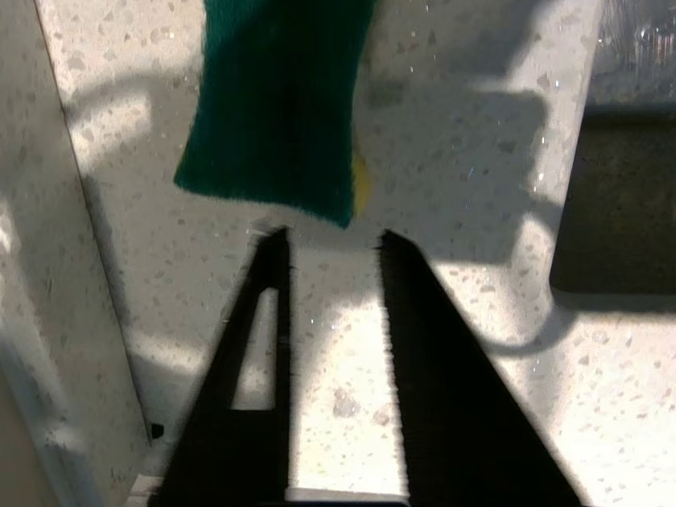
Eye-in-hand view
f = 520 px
Q: Tell me if point column 77, row 461 is beyond 300 mm from the camera. Answer yes or no.
A: no
Q: What is the distance between point column 125, row 395 and point column 15, row 422, measured point to point, in millimeters? Leave out the unit.
A: 49
Q: Determine whether point column 15, row 422 or point column 183, row 316 is closer to the camera.
A: point column 15, row 422
Q: Is it more than 300 mm from the camera to point column 340, row 113? Answer yes or no.
A: no
Q: Does point column 82, row 422 or point column 125, row 395 sit farther from the camera?
A: point column 125, row 395
Q: how far away is point column 77, row 461 from point column 340, row 113
(in millimeters) Leave out the unit.
A: 155
